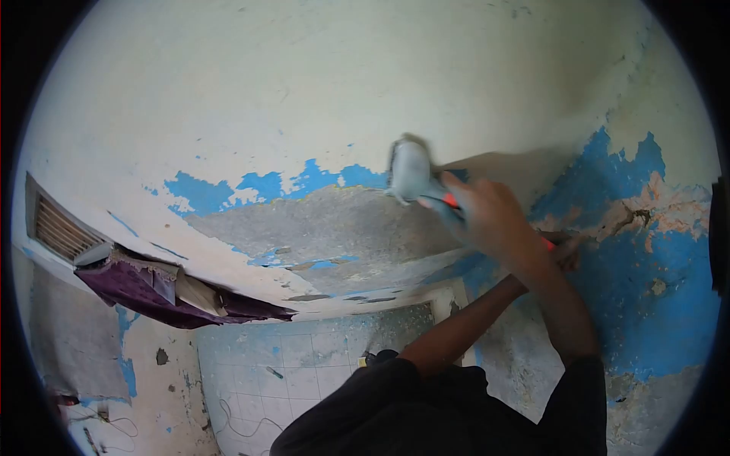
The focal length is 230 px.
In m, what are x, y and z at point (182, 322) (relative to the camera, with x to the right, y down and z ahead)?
(-1.005, 0.457, 0.887)

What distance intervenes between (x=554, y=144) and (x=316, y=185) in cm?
32.8

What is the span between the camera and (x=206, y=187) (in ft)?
0.738

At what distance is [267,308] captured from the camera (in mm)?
989

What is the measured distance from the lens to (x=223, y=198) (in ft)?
0.825

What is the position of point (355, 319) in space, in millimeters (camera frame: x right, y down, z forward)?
(-131, 708, 1908)

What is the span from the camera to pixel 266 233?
0.359 m

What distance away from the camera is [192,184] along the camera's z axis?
0.212 m

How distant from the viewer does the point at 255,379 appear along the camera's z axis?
169.9 centimetres

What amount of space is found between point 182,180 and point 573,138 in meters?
0.510

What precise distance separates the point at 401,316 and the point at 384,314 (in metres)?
0.146

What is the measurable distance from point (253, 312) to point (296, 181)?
36.61 inches

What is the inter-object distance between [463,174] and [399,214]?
12.4 cm

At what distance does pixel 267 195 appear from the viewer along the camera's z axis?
264 millimetres

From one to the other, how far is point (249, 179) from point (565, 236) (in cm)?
43.3

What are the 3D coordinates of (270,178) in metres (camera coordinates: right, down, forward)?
(-0.112, -0.065, 0.238)

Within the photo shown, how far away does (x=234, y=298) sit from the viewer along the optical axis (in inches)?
30.30

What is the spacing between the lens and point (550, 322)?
245mm
